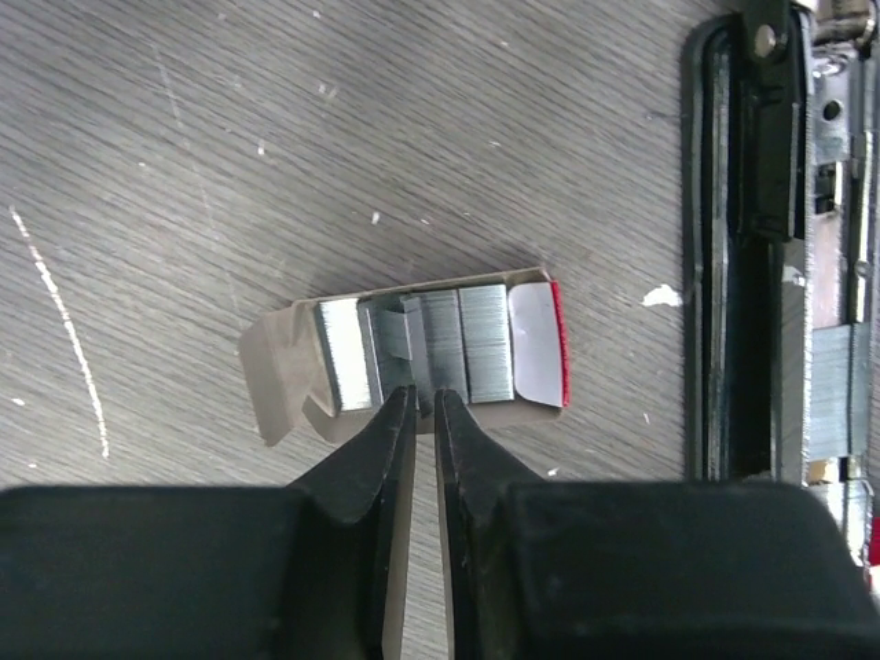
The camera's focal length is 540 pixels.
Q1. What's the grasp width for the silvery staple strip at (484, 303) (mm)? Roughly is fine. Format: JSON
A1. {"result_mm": 12}

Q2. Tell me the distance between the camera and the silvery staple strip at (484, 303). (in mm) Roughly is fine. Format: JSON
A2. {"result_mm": 147}

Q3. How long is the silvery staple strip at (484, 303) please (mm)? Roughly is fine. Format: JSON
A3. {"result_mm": 32}

